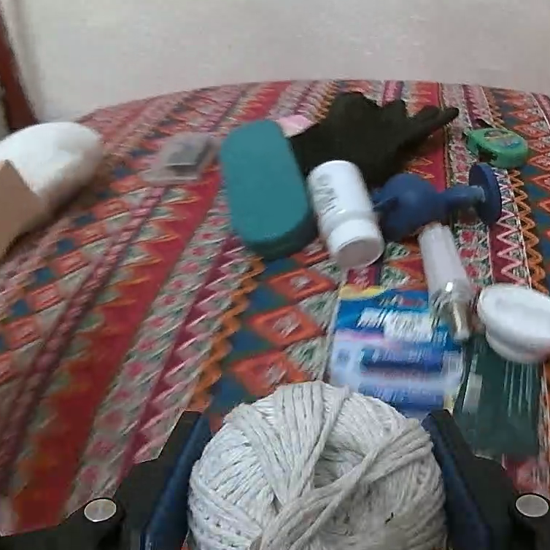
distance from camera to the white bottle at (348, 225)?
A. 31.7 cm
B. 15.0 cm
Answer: A.
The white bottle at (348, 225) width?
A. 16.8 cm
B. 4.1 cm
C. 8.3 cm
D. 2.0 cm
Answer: B.
